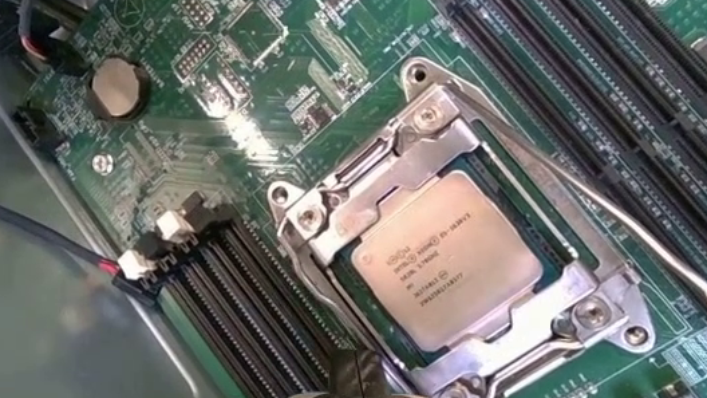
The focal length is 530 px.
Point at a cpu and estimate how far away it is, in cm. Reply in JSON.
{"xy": [461, 259], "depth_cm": 14.8}
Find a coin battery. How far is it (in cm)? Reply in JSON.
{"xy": [117, 87], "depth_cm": 18.1}
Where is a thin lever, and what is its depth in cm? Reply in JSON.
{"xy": [635, 228], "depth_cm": 12.9}
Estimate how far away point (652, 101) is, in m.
0.134
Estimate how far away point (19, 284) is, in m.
0.153
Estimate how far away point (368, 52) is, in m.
0.157
